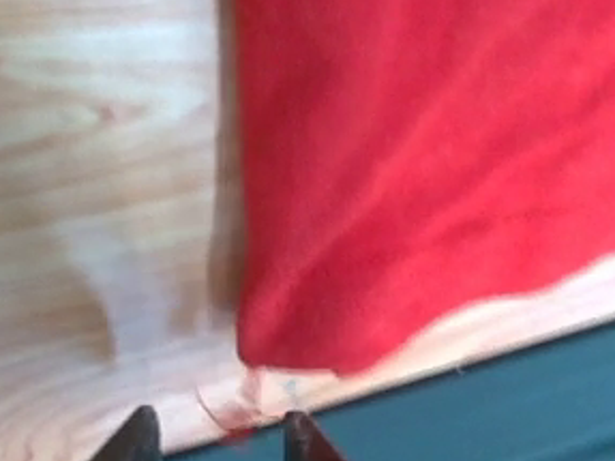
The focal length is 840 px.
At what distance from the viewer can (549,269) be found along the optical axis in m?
0.178

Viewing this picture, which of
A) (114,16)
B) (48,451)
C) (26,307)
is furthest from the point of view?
(48,451)

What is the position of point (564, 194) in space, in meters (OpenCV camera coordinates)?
(0.049, -0.007, 0.168)

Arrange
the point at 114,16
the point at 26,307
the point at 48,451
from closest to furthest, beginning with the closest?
the point at 114,16 → the point at 26,307 → the point at 48,451

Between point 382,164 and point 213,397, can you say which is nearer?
point 382,164

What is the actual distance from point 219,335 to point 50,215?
45mm

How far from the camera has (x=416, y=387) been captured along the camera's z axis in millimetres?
195

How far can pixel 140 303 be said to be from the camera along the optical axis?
142 millimetres

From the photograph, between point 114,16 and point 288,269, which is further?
point 288,269

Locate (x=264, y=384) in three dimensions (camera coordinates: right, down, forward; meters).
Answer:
(-0.009, 0.032, 0.170)

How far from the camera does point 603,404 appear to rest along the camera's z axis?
0.239 meters

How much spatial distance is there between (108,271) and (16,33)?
43 mm

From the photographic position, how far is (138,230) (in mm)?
133

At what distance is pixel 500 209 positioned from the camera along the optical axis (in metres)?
0.163

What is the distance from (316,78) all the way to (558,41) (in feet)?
0.151

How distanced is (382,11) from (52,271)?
64 millimetres

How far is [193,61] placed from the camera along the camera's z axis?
0.120 metres

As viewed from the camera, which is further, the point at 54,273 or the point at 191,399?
the point at 191,399

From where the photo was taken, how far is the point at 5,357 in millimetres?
135

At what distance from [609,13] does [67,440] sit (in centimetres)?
12.2

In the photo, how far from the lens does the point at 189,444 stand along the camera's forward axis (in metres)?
0.171

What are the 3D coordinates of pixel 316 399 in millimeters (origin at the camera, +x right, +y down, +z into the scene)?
(2, 37, 182)

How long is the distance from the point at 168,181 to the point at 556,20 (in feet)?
0.226
